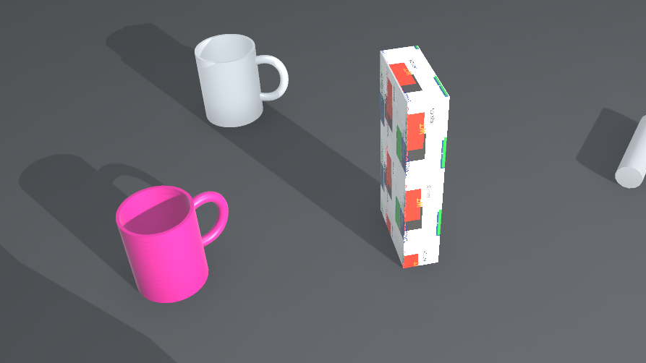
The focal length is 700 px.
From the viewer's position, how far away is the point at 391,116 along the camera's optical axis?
612 millimetres

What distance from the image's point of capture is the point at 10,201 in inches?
30.47

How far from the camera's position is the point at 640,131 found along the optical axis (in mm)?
771

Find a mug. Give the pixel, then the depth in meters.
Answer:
(234, 79), 0.823 meters

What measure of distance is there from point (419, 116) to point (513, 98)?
1.193 ft

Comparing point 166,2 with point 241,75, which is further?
point 166,2

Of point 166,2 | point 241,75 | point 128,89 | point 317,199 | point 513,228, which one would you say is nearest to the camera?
point 513,228

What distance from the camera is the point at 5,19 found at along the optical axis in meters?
1.140

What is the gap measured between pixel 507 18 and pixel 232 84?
459 millimetres

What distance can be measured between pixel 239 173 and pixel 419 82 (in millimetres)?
291

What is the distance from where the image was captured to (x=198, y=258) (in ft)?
2.104

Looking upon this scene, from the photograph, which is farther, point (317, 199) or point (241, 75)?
point (241, 75)

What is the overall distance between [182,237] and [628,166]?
1.486 feet

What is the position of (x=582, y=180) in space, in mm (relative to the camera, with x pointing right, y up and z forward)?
(276, 1, 749)

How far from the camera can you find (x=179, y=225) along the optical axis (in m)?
0.603

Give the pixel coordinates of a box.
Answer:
(412,153)

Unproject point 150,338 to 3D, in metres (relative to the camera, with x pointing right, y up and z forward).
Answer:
(-0.150, -0.137, 0.616)

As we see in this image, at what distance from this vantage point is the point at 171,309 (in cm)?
64.0

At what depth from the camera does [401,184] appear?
615 mm
